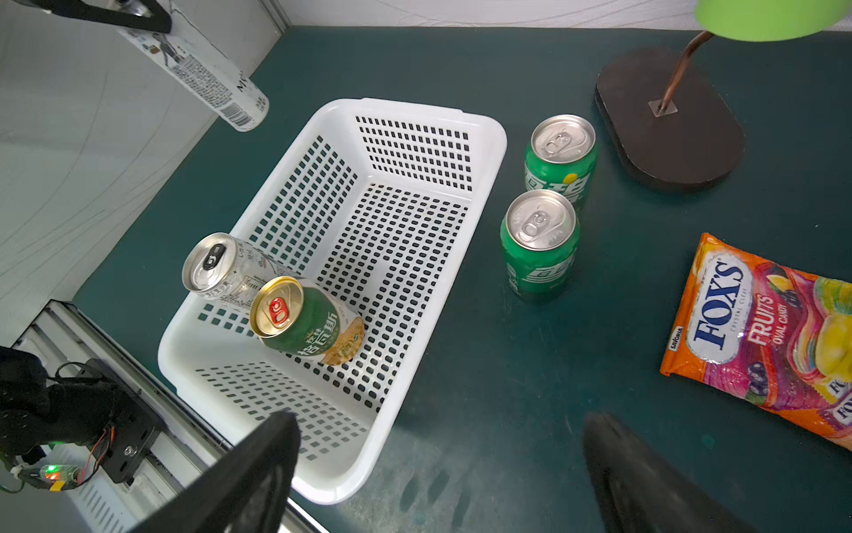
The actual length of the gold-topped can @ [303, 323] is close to 4.8 inches.
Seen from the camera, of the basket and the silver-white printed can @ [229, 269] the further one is the basket.
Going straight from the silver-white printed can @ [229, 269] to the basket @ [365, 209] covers 8.6 inches.
